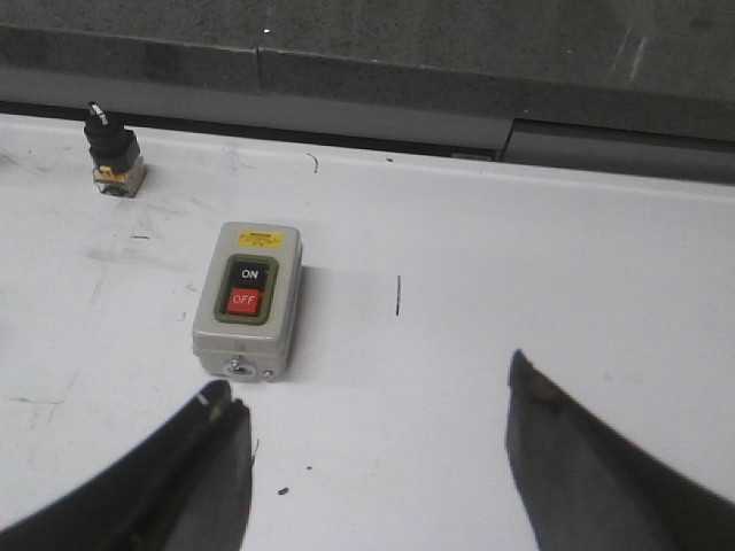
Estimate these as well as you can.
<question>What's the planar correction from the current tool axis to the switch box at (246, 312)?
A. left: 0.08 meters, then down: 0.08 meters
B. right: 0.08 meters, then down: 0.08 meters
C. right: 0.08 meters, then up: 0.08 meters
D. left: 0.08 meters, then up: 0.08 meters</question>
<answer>A</answer>
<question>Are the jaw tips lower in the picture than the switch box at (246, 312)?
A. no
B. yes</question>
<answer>B</answer>
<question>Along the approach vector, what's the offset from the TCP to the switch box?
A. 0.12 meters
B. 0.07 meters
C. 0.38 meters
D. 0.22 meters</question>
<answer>D</answer>
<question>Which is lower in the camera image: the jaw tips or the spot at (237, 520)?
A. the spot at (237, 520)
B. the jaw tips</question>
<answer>A</answer>
